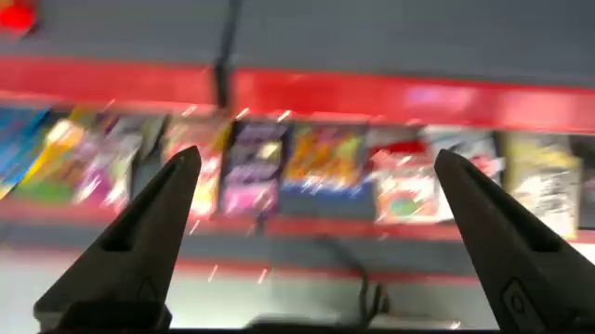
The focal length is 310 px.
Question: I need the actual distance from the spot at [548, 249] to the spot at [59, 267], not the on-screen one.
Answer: Around 124.0cm.

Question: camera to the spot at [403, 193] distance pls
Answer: Around 61.1cm.

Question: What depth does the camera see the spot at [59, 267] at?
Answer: Around 96.4cm.

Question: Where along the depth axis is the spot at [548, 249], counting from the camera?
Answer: Around 8.2cm.

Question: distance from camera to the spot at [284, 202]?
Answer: Around 61.4cm.

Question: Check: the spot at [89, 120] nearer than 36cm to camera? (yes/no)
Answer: No.

